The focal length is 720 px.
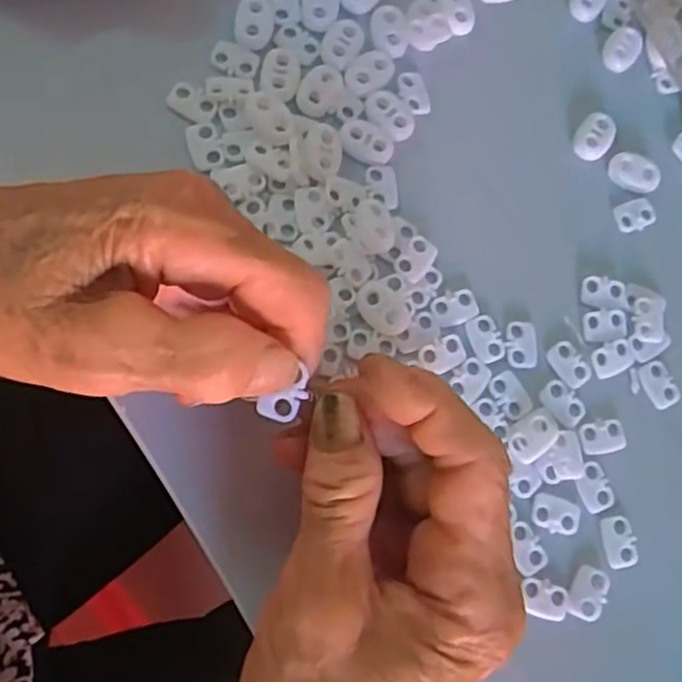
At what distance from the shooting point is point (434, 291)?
0.275m

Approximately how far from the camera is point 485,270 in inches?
11.15

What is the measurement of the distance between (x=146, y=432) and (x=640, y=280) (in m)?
0.203

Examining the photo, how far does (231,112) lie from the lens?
10.79 inches

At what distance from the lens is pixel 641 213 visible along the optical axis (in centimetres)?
30.0

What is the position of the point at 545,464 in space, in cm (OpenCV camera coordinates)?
(7.6, 4.6, 26.7)

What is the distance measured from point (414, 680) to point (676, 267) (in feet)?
0.671

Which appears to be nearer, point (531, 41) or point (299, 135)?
point (299, 135)

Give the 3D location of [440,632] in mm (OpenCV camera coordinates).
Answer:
(26, 76, 186)

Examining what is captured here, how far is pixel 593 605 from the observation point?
0.844 ft

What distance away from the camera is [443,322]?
0.896ft

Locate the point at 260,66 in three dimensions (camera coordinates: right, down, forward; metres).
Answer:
(-0.032, -0.107, 0.280)

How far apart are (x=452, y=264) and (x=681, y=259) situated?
10.0 centimetres

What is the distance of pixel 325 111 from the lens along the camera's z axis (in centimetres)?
28.1

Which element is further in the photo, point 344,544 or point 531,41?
point 531,41

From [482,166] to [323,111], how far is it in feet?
0.223

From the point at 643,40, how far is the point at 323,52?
144 millimetres

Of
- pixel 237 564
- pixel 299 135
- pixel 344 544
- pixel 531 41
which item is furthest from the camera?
pixel 531 41

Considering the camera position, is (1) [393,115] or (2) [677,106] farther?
(2) [677,106]

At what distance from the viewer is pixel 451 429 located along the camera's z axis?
190mm

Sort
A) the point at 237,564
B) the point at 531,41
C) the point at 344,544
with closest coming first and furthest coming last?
the point at 344,544, the point at 237,564, the point at 531,41

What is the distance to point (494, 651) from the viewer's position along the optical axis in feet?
0.615
